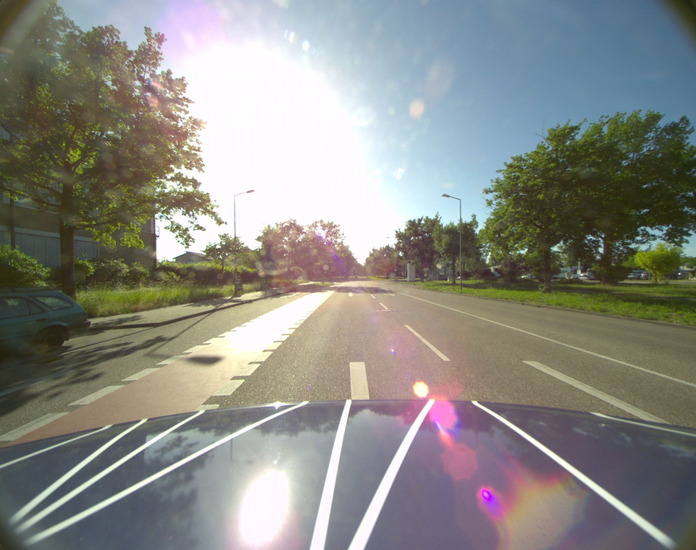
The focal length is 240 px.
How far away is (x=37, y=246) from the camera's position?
51.9 ft

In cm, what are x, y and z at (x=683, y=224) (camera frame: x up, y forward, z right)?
(311, 1416, 1938)

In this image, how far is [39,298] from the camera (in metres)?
5.57

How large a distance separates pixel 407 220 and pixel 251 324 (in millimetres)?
34926

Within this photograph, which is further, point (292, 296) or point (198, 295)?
point (292, 296)

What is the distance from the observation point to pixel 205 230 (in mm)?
13945

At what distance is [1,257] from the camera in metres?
10.2

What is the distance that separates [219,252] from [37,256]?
1045cm

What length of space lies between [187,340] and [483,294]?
60.5 ft

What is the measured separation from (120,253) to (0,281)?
13.1 m

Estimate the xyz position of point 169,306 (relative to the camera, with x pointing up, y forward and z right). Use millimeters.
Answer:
(-1536, 13084, -9611)

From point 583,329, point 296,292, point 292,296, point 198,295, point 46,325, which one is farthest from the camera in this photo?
point 296,292

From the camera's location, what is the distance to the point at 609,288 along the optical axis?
61.4ft

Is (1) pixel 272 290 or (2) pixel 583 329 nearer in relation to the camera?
(2) pixel 583 329

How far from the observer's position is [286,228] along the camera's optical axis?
4389 centimetres

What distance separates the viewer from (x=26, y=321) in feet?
17.6

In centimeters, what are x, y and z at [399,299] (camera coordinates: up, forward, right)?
(-146, 1619, 332)

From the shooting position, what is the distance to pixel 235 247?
66.1ft

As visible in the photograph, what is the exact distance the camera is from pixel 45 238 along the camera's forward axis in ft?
53.3

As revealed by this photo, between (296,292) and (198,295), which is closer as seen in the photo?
(198,295)

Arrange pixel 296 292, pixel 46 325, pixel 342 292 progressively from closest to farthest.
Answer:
pixel 46 325
pixel 342 292
pixel 296 292

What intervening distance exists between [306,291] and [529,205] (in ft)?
68.5

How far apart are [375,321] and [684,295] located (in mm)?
18590
